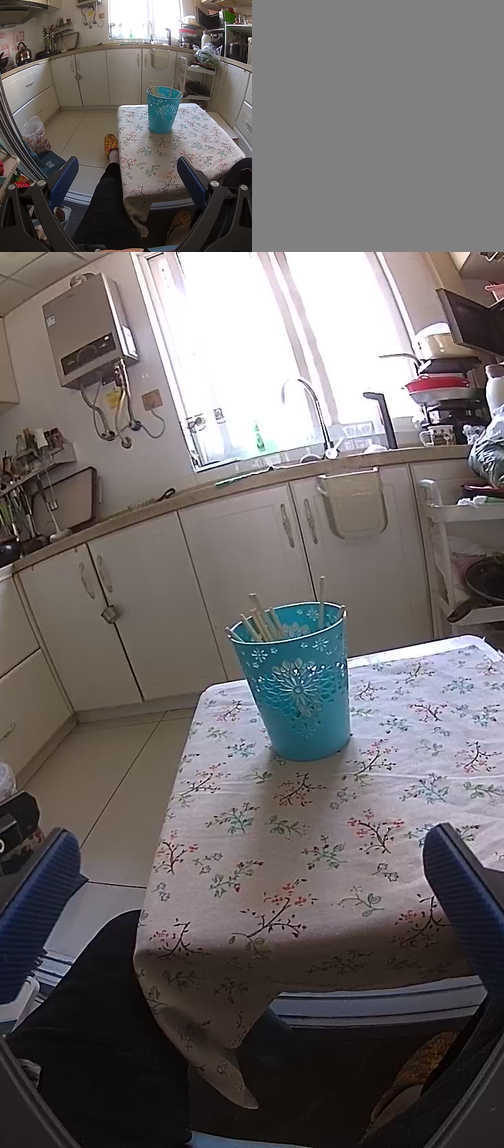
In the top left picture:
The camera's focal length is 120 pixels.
[request] What's the grasp width for the turquoise perforated bucket located at (162, 111)?
[reply] It's about 0.114 metres across.
[request] Depth-wise, which is further back, the turquoise perforated bucket located at (162, 111) or the plastic bag located at (34, 133)?
[reply] The plastic bag is further away.
[request] what depth is the floral cloth located at (169, 157) at
[reply] Its depth is about 0.375 metres.
[request] What distance is there between the plastic bag located at (34, 133) and the turquoise perforated bucket located at (162, 111)?
[reply] Looks like 0.934 metres.
